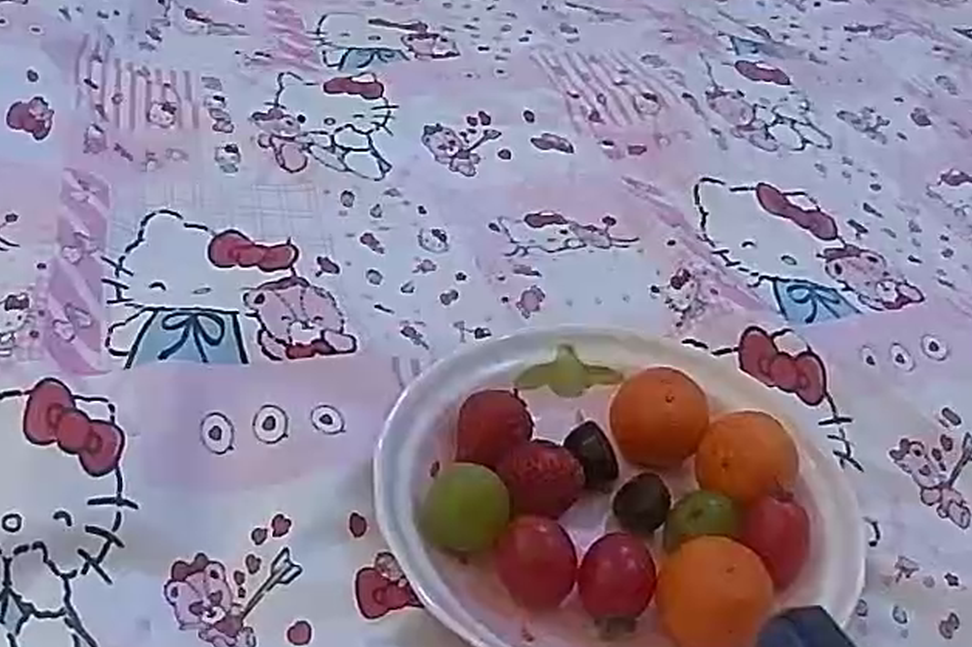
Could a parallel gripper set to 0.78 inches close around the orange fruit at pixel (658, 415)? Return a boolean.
false
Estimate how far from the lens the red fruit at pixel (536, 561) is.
Around 12.9 inches.
